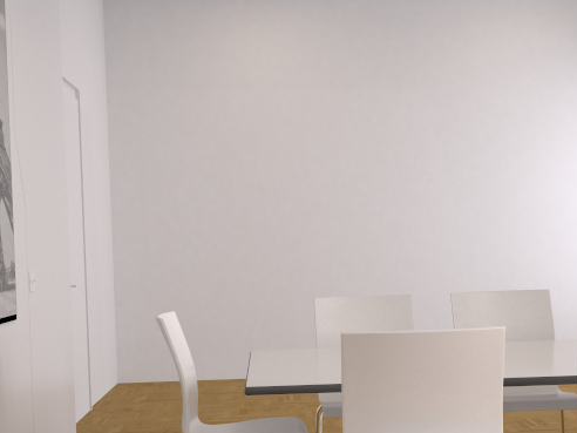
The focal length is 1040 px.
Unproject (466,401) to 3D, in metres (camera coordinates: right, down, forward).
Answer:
(0.52, 0.54, 3.06)

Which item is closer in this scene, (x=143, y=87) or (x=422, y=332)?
(x=422, y=332)

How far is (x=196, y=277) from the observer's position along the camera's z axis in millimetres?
9407

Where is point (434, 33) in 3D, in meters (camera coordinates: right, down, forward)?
(1.31, -1.65, 9.52)

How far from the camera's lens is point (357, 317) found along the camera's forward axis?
16.5 ft

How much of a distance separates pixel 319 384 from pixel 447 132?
6350mm

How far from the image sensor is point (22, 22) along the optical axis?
5.45 meters

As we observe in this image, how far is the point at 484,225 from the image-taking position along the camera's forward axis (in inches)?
373

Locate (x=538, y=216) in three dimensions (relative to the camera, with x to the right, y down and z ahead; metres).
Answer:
(2.25, 0.00, 9.50)

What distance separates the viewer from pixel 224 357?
9.40 m

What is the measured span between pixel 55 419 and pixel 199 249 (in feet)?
12.2

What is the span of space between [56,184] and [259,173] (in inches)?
137

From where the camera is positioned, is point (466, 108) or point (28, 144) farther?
point (466, 108)

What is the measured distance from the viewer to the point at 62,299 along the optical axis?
6.19 meters

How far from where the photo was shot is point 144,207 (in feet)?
30.9

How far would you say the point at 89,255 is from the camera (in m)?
8.17

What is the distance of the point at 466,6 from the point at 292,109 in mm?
1816

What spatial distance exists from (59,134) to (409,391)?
151 inches

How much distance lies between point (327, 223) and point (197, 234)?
46.7 inches

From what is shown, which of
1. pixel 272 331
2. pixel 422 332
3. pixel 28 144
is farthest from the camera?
pixel 272 331

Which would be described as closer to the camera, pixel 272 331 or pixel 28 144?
pixel 28 144

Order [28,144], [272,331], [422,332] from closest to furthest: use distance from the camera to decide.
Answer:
[422,332] → [28,144] → [272,331]

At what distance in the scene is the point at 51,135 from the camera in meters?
6.06
